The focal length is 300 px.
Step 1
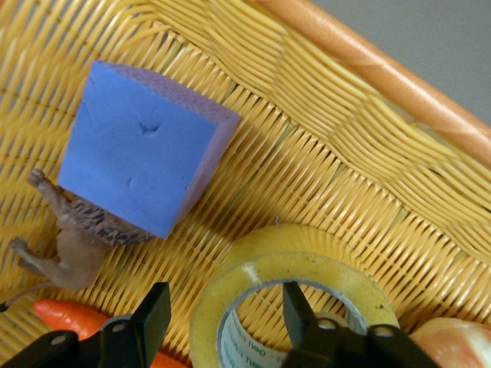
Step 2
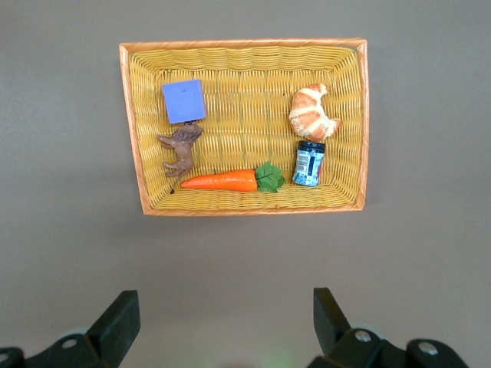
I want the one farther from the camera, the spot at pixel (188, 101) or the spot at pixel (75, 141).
the spot at pixel (75, 141)
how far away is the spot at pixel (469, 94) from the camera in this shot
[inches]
21.5 in
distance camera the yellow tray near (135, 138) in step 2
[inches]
19.2 in
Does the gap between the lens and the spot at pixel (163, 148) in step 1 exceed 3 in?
yes
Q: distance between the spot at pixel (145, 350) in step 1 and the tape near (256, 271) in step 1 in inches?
2.2 in
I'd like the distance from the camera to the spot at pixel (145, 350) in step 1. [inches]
4.6 in
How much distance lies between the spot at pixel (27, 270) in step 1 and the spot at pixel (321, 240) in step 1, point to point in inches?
8.1 in
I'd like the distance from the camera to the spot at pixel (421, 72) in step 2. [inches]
21.1 in
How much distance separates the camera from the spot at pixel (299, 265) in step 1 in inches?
5.3 in
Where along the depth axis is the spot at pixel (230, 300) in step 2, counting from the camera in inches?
24.5 in
